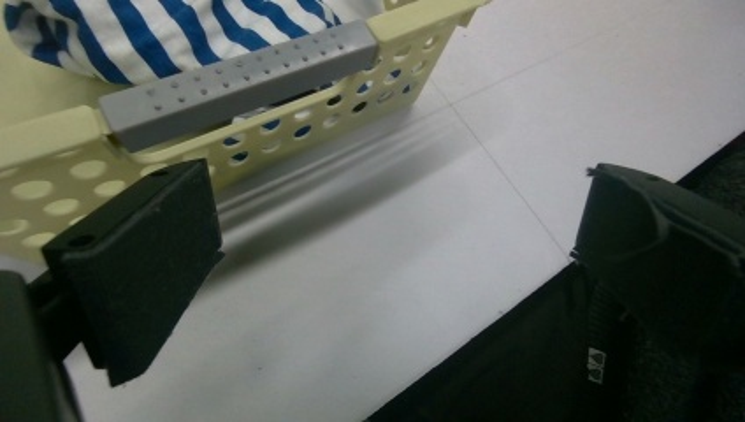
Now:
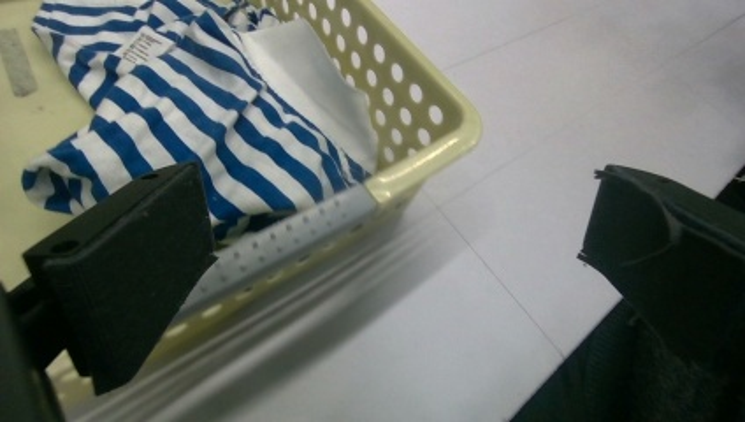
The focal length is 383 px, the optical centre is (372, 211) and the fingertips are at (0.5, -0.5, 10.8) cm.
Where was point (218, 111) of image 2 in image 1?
out of view
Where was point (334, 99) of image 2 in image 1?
out of view
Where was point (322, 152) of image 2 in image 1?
[327, 21]
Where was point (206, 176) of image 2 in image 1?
[201, 35]
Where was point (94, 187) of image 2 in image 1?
[80, 30]
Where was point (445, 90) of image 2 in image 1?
out of view
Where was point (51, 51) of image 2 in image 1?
out of view
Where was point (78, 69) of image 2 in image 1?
out of view
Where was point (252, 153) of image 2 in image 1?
[251, 16]
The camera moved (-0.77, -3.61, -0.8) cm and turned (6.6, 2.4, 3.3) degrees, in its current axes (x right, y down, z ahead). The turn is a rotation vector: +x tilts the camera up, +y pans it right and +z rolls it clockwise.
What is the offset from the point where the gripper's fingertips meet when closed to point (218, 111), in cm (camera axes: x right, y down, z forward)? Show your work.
Match in image 1: out of view, so can't triangulate
Depth: about 18.8 cm
Right of the camera = (x - centre x) * depth / focal length = (218 - 372) * 18.8 / 383 = -7.6 cm
Down from the camera = (y - centre y) * depth / focal length = (111 - 211) * 18.8 / 383 = -4.9 cm
From the fingertips = (right, down, depth) - fingertips = (-7.6, -4.9, 18.8) - (0.5, -0.5, 10.8) = (-8.1, -4.4, 8.0) cm
Between the fingers? no
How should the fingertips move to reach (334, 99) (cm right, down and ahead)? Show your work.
Match in image 1: out of view, so can't triangulate
Depth: about 22.0 cm
Right of the camera = (x - centre x) * depth / focal length = (334 - 372) * 22.0 / 383 = -2.2 cm
Down from the camera = (y - centre y) * depth / focal length = (99 - 211) * 22.0 / 383 = -6.4 cm
From the fingertips = (right, down, depth) - fingertips = (-2.2, -6.4, 22.0) - (0.5, -0.5, 10.8) = (-2.7, -5.9, 11.2) cm
Between the fingers? no
